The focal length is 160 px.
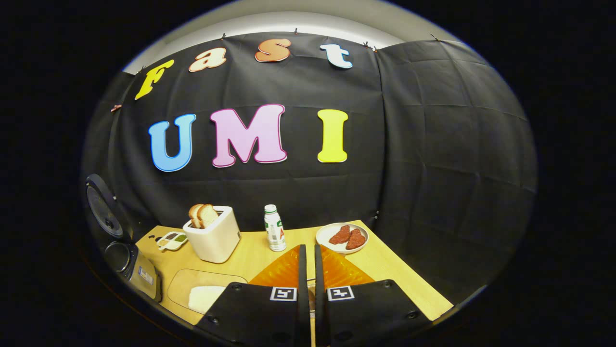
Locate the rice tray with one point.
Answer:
(204, 292)

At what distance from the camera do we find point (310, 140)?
29.28 inches

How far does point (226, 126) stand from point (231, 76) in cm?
33.7

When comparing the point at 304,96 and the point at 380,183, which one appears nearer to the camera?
the point at 304,96

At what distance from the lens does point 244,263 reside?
1.363ft

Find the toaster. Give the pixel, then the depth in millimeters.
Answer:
(212, 238), 372 millimeters

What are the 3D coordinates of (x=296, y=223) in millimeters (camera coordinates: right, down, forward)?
(-61, 283, 791)

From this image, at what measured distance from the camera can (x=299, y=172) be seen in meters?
0.754

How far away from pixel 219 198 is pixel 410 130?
1.136 metres

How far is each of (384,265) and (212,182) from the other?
0.817 meters

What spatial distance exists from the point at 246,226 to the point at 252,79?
878 millimetres

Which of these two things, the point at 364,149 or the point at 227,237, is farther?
the point at 364,149

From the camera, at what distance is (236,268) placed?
38.1cm

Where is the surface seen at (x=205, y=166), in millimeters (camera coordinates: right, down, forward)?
(-500, -62, 634)

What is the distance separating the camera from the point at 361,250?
46.3 cm

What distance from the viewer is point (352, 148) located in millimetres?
808

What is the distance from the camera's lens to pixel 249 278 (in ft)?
1.132

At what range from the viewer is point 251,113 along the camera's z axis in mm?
652
